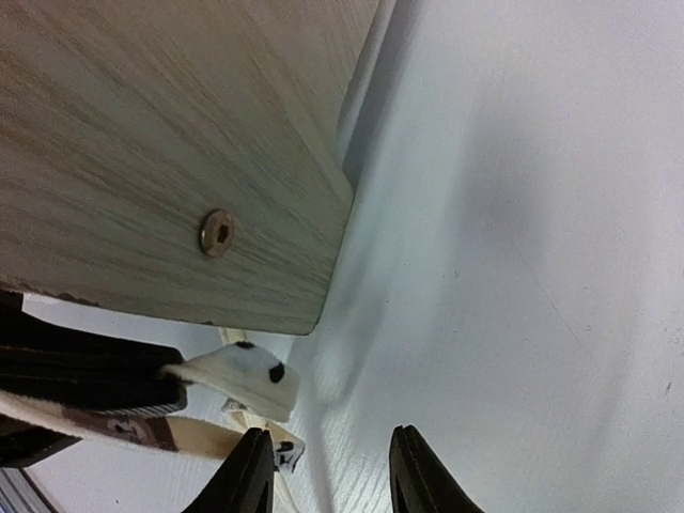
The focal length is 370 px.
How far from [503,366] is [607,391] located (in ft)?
0.184

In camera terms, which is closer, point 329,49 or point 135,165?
point 135,165

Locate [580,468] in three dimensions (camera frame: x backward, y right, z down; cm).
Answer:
(-12.5, 11.5, 9.9)

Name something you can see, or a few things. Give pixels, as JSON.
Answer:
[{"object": "cushion tie", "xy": [128, 428]}]

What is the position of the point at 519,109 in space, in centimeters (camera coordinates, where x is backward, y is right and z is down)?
(-17.5, 10.2, -8.2)

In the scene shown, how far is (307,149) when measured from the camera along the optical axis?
0.126 m

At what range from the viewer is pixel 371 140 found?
19.3 centimetres

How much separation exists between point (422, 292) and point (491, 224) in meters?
0.047

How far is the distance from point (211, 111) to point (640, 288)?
0.638ft

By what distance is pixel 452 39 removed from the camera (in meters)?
0.196

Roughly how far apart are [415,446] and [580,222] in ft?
0.460

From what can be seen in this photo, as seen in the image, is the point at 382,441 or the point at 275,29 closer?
the point at 275,29

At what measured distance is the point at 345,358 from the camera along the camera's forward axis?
0.555ft

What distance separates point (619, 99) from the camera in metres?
0.159

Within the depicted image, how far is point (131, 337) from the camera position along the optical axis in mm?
206

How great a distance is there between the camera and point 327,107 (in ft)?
0.438

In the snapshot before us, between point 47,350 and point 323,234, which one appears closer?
point 47,350

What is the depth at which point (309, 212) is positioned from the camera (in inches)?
5.50
